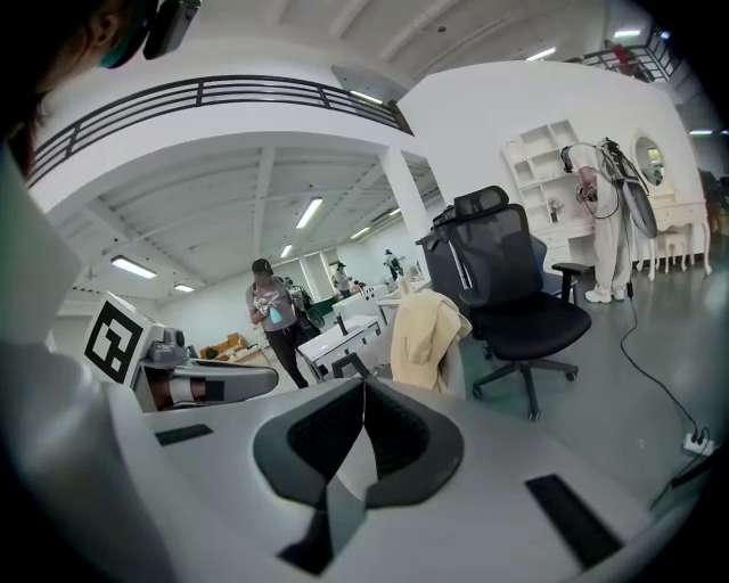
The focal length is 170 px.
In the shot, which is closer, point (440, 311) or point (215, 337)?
point (440, 311)

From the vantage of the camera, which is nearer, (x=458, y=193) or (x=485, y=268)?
(x=485, y=268)

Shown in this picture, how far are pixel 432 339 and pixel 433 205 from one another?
5490mm

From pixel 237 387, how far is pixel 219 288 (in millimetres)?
6263

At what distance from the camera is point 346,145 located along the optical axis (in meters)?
1.585

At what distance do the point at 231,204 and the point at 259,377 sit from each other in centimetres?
285.4

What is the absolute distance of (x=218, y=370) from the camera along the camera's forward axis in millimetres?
119

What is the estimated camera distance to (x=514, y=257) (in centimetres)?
78.9

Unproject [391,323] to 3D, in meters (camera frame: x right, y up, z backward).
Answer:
(0.105, -0.129, -0.689)

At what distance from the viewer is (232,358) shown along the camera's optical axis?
2.948m

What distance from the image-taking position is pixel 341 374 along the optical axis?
2.216 feet

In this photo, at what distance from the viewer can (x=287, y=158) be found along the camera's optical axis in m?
1.717

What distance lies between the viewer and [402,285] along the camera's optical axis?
1.772 meters

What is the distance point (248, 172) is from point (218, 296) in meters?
4.573

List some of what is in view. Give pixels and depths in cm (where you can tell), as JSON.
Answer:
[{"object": "black office chair", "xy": [513, 289], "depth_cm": 81.8}, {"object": "garment", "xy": [423, 338], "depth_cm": 46.1}, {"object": "standing person", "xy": [275, 313]}]

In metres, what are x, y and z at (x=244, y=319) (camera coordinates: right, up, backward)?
(-3.943, -0.880, -4.909)

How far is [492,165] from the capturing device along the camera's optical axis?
5.489 ft

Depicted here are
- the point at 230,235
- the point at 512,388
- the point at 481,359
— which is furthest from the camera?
the point at 230,235
